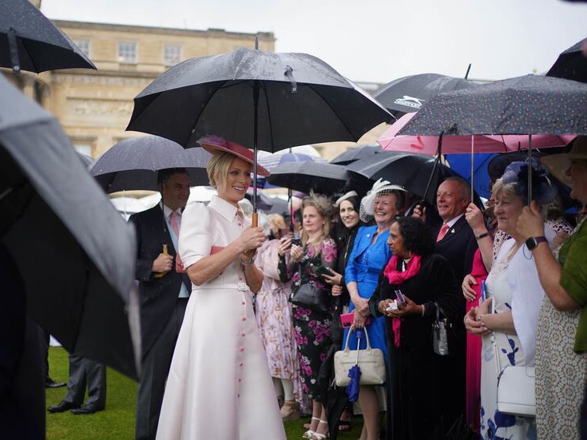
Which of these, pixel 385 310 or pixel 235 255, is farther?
pixel 385 310

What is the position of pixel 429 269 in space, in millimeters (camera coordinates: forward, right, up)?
(5999, 1052, -384)

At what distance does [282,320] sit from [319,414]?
1.48 meters

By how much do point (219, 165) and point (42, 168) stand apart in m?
3.01

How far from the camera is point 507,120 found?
12.5 feet

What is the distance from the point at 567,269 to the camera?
3424 millimetres

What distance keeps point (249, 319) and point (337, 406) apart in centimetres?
235

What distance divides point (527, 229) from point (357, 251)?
9.98ft

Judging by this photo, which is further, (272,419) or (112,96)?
(112,96)

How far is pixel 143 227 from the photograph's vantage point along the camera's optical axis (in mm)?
6156

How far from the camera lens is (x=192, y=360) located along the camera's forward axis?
4.59 m

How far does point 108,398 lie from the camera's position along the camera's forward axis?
9185 millimetres

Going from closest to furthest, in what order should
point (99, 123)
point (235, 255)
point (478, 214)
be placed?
1. point (235, 255)
2. point (478, 214)
3. point (99, 123)

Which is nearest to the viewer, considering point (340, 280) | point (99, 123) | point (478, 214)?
point (478, 214)

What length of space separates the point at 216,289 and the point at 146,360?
5.04 ft

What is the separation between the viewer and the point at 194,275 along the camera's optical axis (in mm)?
4602

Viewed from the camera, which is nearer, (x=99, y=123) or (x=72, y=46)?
(x=72, y=46)

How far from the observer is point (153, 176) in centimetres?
783

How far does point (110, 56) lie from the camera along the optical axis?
5066 centimetres

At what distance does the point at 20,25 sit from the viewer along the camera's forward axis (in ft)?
14.3

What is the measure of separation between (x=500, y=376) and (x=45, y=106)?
35.4m

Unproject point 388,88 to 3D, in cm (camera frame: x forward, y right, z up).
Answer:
(744, 91, 127)

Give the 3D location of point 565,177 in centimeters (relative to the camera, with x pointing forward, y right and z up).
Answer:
(466, 164, 26)
